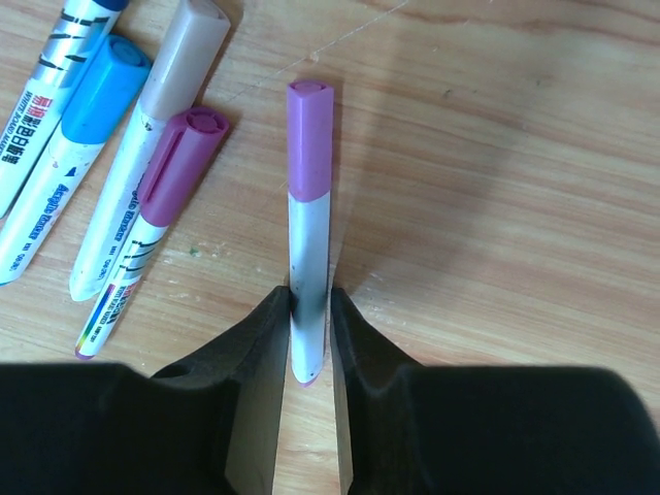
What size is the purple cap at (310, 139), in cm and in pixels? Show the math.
Real size ≈ 3.1 cm
Opposite edges: (310, 80), (310, 200)
Size in the image = 200 - 80 = 120 px
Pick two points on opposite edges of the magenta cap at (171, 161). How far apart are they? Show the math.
Real size ≈ 1.4 cm
Opposite edges: (154, 153), (200, 176)
Size in the image = √((200 - 154)² + (176 - 153)²) = 51 px
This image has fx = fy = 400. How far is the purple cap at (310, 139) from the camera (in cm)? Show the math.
Distance from the camera = focal length × real size / size in the image = 400 × 3.1 / 120 = 10.3 cm
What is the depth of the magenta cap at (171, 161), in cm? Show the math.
Distance from the camera = focal length × real size / size in the image = 400 × 1.4 / 51 = 11.0 cm
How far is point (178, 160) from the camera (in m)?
0.112
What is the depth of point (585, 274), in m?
0.129
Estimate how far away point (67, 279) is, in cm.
16.6
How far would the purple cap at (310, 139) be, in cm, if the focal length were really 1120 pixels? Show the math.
Distance from the camera = focal length × real size / size in the image = 1120 × 3.1 / 120 = 28.9 cm
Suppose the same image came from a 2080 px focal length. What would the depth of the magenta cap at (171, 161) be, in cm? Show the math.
Distance from the camera = focal length × real size / size in the image = 2080 × 1.4 / 51 = 57.1 cm
